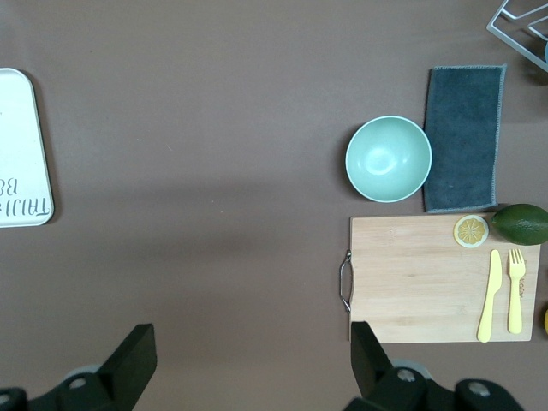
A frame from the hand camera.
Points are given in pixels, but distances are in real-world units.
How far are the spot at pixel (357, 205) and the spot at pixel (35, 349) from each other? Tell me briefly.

Around 670mm.

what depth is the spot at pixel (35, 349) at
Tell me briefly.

Close to 634mm.

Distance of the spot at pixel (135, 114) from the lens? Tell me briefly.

About 556mm from the camera.

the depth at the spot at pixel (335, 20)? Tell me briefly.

Close to 525mm.

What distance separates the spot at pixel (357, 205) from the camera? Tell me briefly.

Maybe 574mm.

